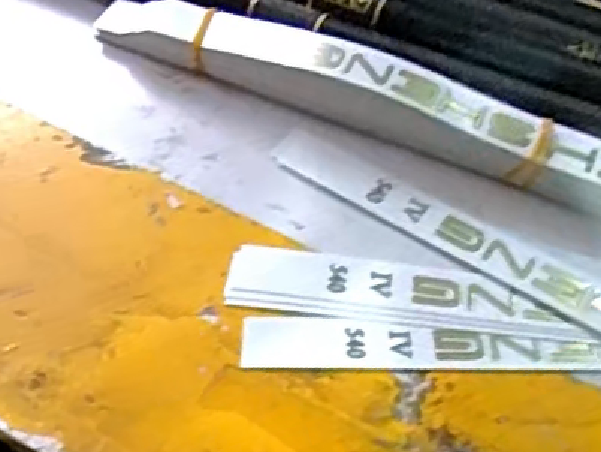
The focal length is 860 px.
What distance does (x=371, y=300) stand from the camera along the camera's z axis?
303 mm

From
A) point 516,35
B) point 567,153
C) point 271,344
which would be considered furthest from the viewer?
point 516,35

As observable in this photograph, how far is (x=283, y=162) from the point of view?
0.339 metres

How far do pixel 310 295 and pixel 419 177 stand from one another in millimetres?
69

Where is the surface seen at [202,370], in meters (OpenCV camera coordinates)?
(-0.033, 0.048, 0.284)

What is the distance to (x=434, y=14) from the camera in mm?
367

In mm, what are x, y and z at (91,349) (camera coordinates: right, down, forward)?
(-70, 41, 287)

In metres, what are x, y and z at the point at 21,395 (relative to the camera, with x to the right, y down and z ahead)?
(-0.090, 0.055, 0.276)

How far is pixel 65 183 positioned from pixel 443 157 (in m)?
0.147

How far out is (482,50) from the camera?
35.7cm

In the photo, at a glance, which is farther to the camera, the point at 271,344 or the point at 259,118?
the point at 259,118

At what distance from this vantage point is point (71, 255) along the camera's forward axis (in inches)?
12.22

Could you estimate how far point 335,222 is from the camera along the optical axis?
0.324 m

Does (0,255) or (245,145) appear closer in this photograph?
(0,255)

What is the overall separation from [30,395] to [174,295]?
0.058 metres

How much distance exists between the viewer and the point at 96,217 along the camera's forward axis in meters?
0.320

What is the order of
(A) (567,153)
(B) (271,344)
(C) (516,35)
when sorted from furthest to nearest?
(C) (516,35) > (A) (567,153) > (B) (271,344)

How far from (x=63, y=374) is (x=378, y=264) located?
11.6 centimetres

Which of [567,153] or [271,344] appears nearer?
[271,344]

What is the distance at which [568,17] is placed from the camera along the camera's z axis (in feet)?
1.205

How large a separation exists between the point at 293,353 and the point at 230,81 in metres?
0.126

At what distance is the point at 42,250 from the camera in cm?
31.1

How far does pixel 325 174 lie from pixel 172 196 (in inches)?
2.36
